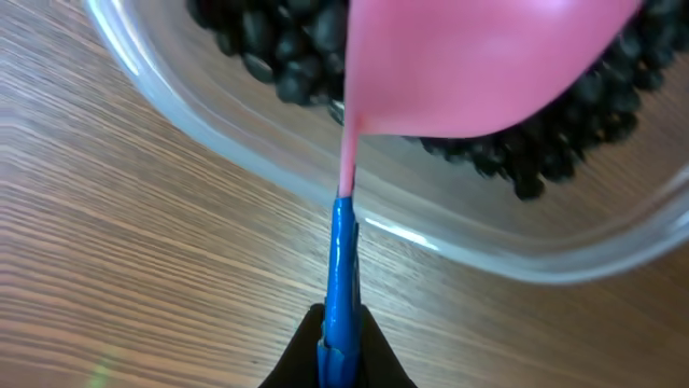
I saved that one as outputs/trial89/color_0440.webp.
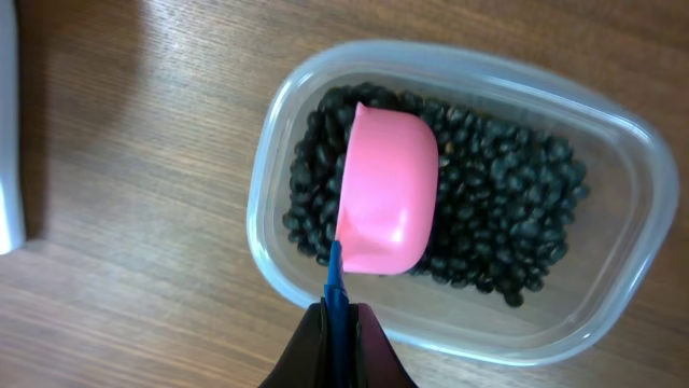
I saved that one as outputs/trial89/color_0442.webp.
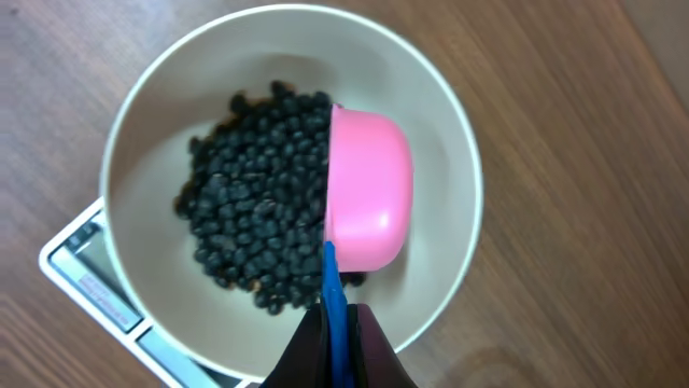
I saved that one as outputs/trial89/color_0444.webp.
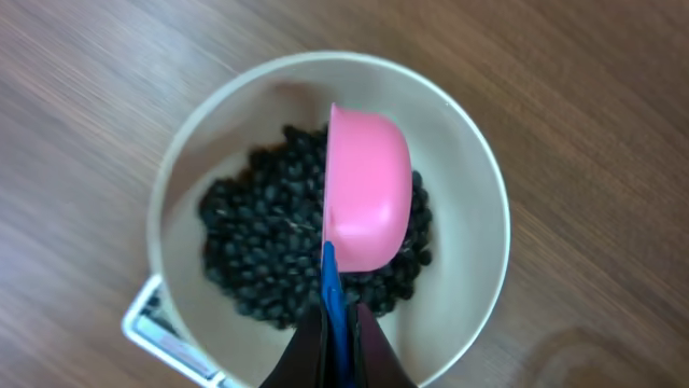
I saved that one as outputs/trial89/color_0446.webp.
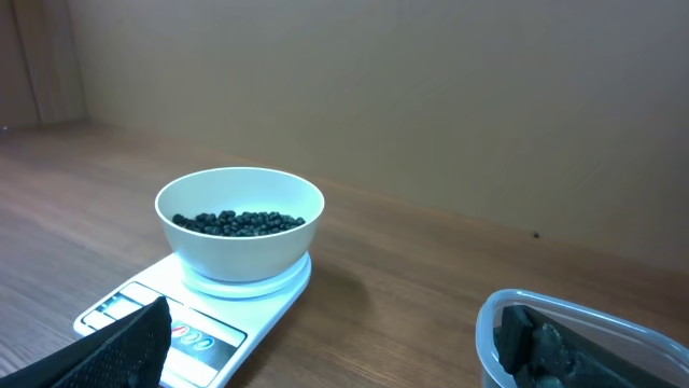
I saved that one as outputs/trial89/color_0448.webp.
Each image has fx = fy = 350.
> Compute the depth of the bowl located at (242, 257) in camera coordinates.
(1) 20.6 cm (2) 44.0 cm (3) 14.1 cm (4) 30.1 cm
(4) 30.1 cm
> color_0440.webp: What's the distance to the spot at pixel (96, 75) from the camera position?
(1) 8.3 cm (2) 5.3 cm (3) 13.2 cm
(3) 13.2 cm
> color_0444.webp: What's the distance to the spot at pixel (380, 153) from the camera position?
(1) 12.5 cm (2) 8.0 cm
(1) 12.5 cm
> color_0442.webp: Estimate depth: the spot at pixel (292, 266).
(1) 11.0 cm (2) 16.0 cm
(2) 16.0 cm
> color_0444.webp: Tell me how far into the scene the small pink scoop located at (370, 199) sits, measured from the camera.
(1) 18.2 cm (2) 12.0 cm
(2) 12.0 cm
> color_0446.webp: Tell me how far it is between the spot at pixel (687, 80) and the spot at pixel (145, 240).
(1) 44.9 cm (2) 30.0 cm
(1) 44.9 cm
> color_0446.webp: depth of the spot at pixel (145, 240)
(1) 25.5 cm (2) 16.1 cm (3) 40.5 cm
(1) 25.5 cm
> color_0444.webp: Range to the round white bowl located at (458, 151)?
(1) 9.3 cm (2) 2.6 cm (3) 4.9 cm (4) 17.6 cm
(4) 17.6 cm
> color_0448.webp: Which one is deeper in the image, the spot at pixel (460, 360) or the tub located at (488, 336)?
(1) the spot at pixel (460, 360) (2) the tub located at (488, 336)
(1) the spot at pixel (460, 360)
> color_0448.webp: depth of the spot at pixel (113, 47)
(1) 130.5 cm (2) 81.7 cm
(2) 81.7 cm
